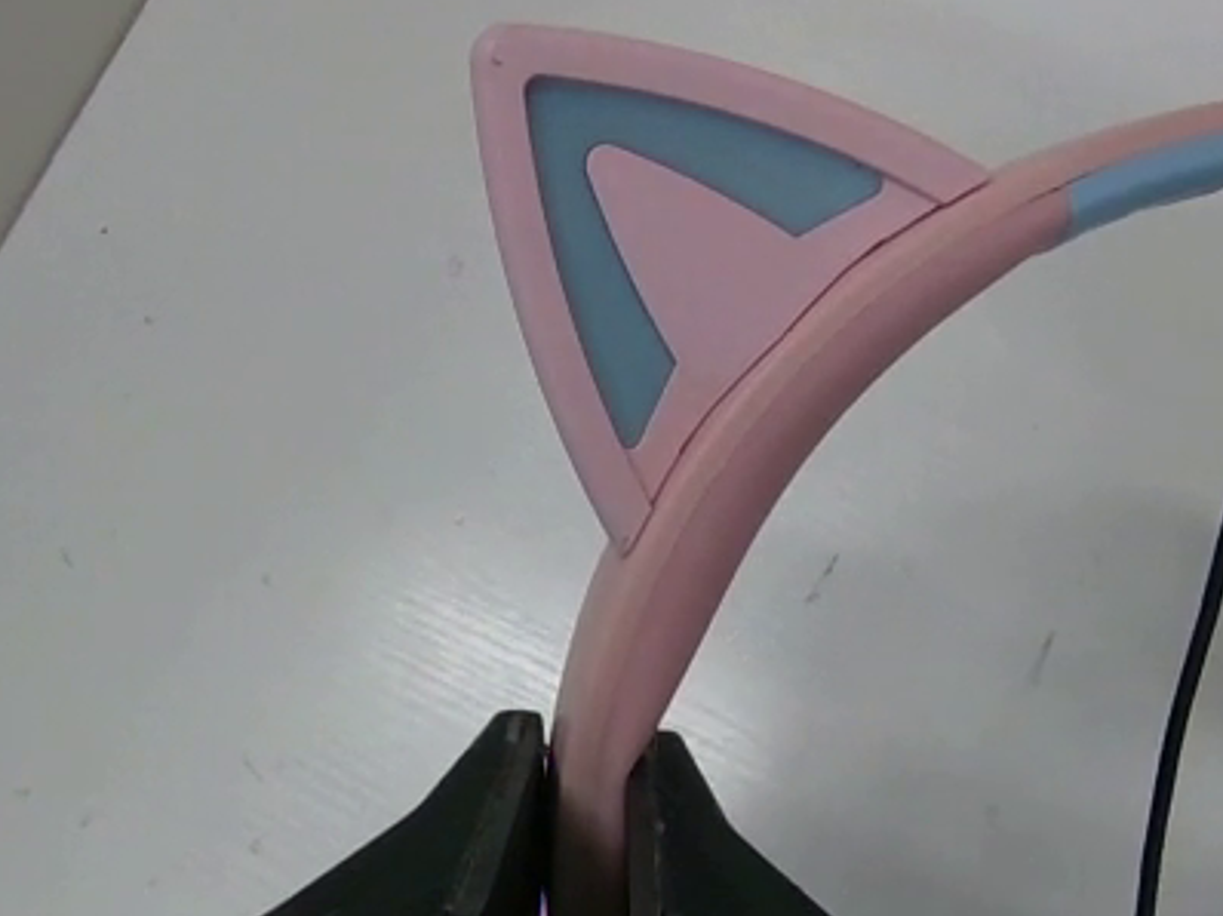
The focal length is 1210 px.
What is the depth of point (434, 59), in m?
0.40
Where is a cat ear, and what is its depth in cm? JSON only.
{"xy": [680, 201], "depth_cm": 12.2}
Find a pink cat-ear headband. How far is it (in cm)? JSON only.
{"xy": [729, 241], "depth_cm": 12.2}
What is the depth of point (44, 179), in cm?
41.7
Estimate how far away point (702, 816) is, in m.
0.11
